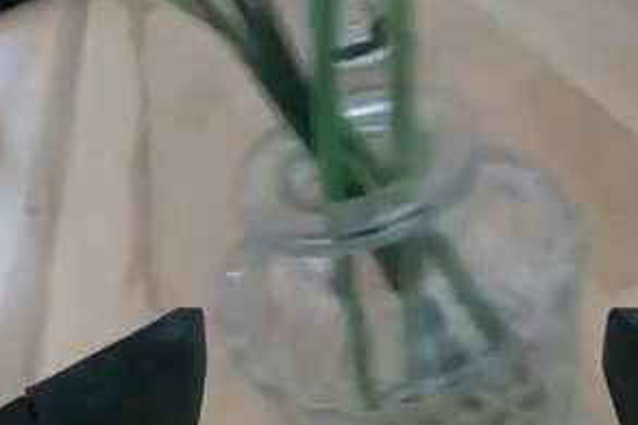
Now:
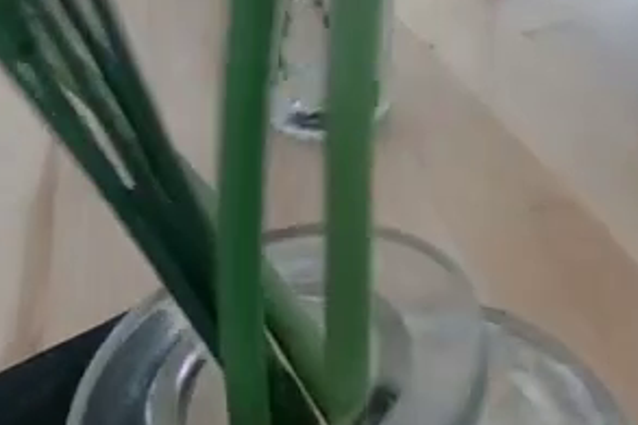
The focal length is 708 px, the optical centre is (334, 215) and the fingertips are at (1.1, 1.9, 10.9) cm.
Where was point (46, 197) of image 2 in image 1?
[143, 155]
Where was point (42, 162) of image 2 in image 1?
[137, 127]
